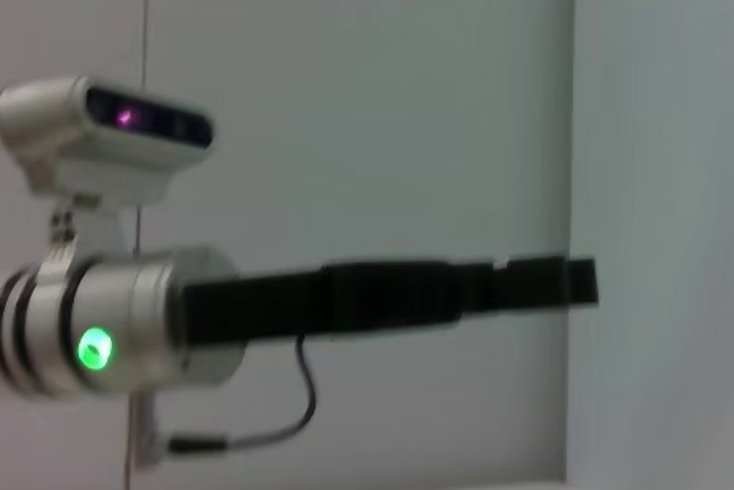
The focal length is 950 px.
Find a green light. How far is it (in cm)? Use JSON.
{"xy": [95, 350], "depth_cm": 32.0}
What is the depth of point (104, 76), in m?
0.63
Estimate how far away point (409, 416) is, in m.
0.74
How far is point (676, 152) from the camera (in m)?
0.67
